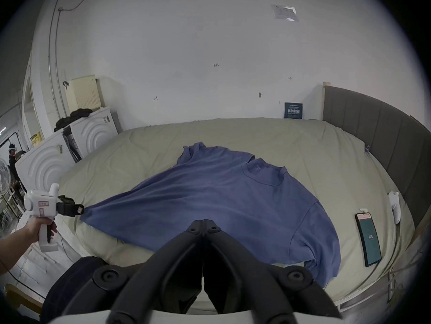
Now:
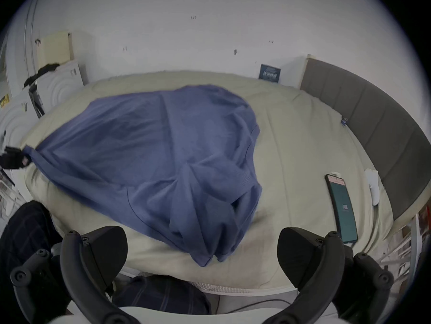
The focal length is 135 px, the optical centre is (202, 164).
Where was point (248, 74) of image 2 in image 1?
[275, 115]
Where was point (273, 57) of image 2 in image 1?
[294, 93]
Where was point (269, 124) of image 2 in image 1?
[309, 177]
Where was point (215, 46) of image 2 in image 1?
[241, 92]
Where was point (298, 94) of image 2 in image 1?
[324, 128]
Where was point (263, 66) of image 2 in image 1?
[286, 104]
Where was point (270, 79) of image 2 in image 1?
[295, 116]
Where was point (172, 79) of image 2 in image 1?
[211, 133]
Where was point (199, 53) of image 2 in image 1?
[227, 100]
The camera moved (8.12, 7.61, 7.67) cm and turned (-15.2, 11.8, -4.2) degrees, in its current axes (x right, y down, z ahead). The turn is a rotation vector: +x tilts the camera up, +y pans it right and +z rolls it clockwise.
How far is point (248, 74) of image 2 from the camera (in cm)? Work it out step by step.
Match in image 1: (275, 115)
Lens distortion: too large to triangulate
Depth by eye ≈ 91.7 cm
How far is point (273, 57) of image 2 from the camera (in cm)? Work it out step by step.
Match in image 1: (294, 93)
Lens distortion: too large to triangulate
Depth by eye ≈ 76.1 cm
